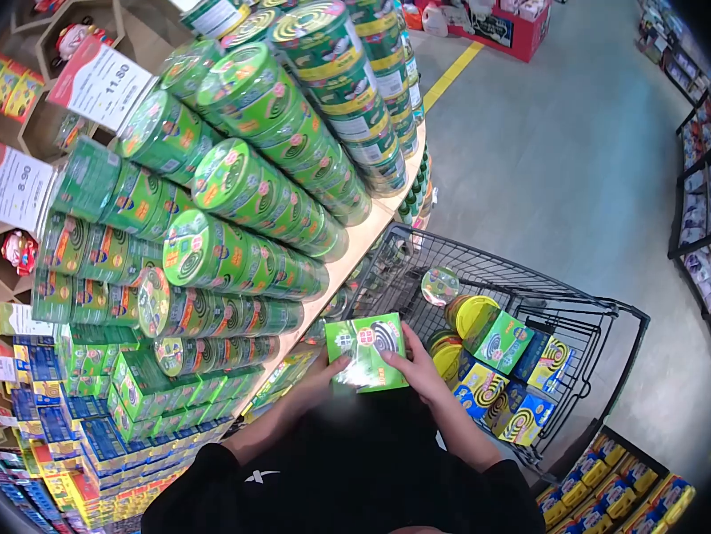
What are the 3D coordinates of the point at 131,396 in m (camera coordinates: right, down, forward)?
(-0.504, 0.296, 0.408)

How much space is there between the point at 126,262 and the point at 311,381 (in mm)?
441

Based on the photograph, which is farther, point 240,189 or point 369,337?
point 369,337

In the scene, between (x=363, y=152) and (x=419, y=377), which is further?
(x=363, y=152)

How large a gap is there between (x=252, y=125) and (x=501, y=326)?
664mm

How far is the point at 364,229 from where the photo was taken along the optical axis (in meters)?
0.849

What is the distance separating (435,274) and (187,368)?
808 millimetres

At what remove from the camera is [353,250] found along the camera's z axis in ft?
2.797

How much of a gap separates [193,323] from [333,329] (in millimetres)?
271

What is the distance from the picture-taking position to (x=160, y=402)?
1.520 feet

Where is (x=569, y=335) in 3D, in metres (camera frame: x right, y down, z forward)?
(0.618, 0.193, 0.585)

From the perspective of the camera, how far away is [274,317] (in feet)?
2.292

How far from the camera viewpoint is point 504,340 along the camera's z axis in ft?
1.918

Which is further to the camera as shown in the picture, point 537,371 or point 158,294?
point 537,371

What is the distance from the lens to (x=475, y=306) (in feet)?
2.290

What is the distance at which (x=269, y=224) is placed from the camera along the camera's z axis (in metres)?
0.511

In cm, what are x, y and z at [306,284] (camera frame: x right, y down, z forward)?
(-13.2, 4.7, 72.5)

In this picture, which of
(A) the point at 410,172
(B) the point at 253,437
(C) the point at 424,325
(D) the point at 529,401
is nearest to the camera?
(B) the point at 253,437

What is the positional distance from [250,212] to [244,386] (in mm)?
629

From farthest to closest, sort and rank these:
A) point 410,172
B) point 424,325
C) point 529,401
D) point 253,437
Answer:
point 424,325, point 410,172, point 529,401, point 253,437

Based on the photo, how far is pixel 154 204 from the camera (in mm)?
392

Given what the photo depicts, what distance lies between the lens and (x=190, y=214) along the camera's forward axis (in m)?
0.408

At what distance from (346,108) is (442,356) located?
64.6 cm
